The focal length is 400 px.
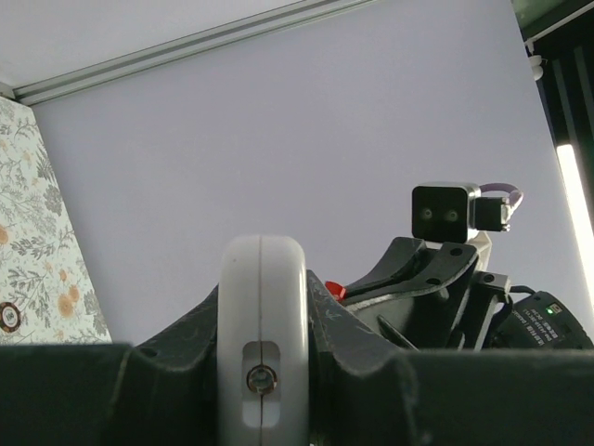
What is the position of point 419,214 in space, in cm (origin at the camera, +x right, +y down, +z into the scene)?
(8.9, -0.6, 29.4)

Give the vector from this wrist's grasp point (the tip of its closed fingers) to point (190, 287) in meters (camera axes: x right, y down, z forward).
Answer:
(-0.203, 0.108, 0.635)

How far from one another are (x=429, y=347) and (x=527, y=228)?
2.331ft

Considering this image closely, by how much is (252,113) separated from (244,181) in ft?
0.434

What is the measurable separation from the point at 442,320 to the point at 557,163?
0.747 m

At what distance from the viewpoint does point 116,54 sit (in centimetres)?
71.0

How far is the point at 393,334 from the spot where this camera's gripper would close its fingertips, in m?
0.087

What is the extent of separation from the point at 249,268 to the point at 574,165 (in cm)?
270.5

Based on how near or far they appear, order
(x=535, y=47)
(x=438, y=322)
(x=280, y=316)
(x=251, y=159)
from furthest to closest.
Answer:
(x=535, y=47) > (x=251, y=159) > (x=438, y=322) > (x=280, y=316)

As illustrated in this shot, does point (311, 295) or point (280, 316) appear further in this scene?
point (311, 295)

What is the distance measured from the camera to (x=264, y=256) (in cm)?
7.3

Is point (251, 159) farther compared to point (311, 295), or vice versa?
point (251, 159)

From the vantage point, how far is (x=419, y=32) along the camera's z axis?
78.1 centimetres

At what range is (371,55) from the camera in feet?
2.559

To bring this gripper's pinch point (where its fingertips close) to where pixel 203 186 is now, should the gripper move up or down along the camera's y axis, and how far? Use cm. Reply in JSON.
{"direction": "up", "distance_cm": 9.2}

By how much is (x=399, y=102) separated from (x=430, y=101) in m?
0.060

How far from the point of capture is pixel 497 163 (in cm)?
80.4

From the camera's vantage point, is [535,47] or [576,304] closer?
[576,304]

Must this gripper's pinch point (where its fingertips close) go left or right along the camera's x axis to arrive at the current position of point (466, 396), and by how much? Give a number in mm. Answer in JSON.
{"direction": "right", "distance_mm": 22}

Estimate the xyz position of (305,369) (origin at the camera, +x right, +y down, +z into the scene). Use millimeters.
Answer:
(1, 25, 69)

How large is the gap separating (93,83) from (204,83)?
208 millimetres

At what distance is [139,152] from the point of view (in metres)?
0.761

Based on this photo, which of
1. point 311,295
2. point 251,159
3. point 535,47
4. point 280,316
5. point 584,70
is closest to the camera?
point 280,316

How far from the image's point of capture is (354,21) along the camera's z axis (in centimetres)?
77.4

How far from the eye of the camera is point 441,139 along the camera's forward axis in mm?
797

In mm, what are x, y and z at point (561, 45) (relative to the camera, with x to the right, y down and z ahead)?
(1369, -915, 2117)

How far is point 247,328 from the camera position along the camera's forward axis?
0.069 m
